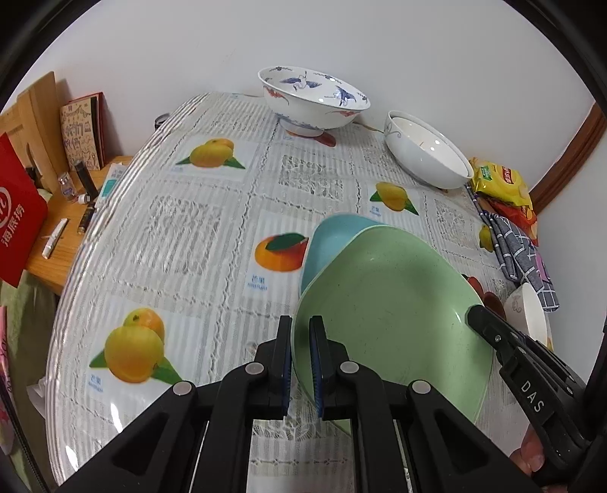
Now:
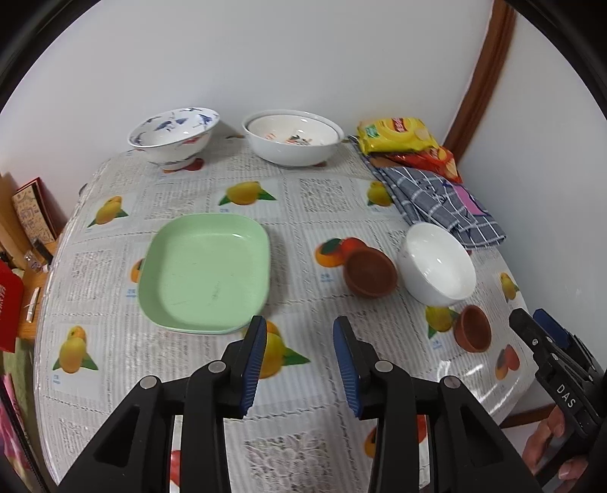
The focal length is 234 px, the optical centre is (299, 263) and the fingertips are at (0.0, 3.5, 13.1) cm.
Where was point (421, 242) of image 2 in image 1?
[527, 301]
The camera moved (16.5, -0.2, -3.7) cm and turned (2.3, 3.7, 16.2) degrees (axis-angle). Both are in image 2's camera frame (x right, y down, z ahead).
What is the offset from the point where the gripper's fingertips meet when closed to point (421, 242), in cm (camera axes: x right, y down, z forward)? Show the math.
In image 1: (527, 301)
Lens distortion: too large to triangulate
Depth by eye ≈ 30.5 cm
Right of the camera ≈ 17.6 cm
Down from the camera ≈ -3.1 cm
From the fingertips = (right, down, depth) - fingertips = (17.6, -3.1, 30.5) - (0.0, 3.5, 13.1) = (17.6, -6.6, 17.4) cm
Between the fingers? no
